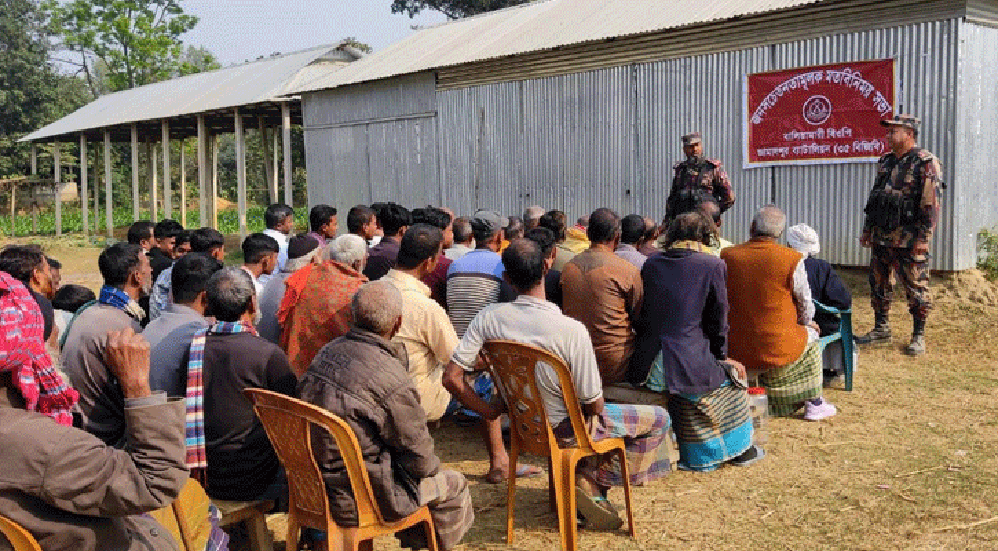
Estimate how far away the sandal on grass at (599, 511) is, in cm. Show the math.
Endpoints: (578, 486), (606, 531)
True size ≈ 24.9 cm
Size in pixels = √((606 − 578)² + (531 − 486)²) = 53 px
Focal length ≈ 910 px
Depth = focal length × true size / size in pixels = 910 × 24.9 / 53 = 427.5 cm
